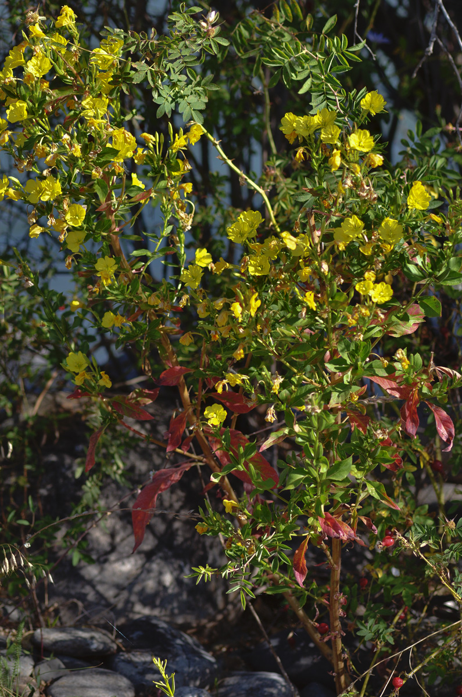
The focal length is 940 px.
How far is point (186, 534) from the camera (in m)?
1.742
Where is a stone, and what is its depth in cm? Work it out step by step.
Location: (162, 648)
Edges: (124, 642), (216, 669)
Size in the image = sqrt((216 - 124)^2 + (669 - 642)^2) = 96 px
True size: about 15.2 cm
Distance from the camera = focal length * true size / size in the image = 940 * 15.2 / 96 = 148.8 cm
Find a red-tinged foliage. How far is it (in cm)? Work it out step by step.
Location: (151, 498)
Edges: (132, 553), (183, 462)
Size in the image = sqrt((183 - 132)^2 + (553 - 462)^2) = 104 px
True size: about 13.8 cm
Distance from the camera = focal length * true size / size in the image = 940 * 13.8 / 104 = 124.7 cm
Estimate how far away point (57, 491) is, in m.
1.784
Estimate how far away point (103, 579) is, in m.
1.684
